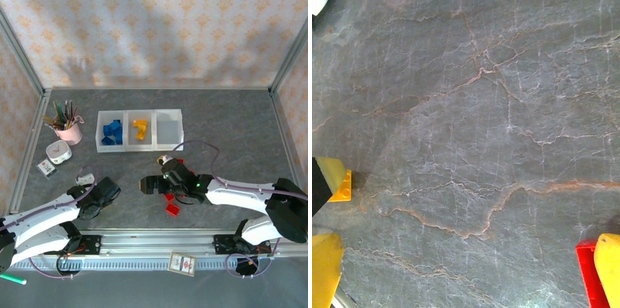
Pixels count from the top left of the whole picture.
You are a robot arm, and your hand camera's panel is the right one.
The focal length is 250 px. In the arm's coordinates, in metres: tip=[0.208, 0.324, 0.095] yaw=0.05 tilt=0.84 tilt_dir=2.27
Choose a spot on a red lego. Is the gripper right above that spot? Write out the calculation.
Red lego: at (586, 272)
Where the gripper would land: (540, 226)
Error right in the image ~ 0.029 m
Error up in the image ~ -0.018 m
Image right, in the arm's axes = (cos(yaw), sin(yaw)) = (cos(0.05), sin(0.05)) = (0.999, 0.050)
Image up, in the arm's axes = (-sin(yaw), cos(yaw)) = (-0.050, 0.999)
Move = error right * image right + error up * image up = 0.029 * (0.999, 0.050) + (-0.018) * (-0.050, 0.999) = (0.030, -0.017) m
Target = tip + move = (0.208, 0.324) + (0.030, -0.017) = (0.238, 0.307) m
Length of the move = sqrt(0.030**2 + (-0.017)**2) = 0.034 m
Lined up (within 0.02 m)? 0.034 >= 0.02, so no
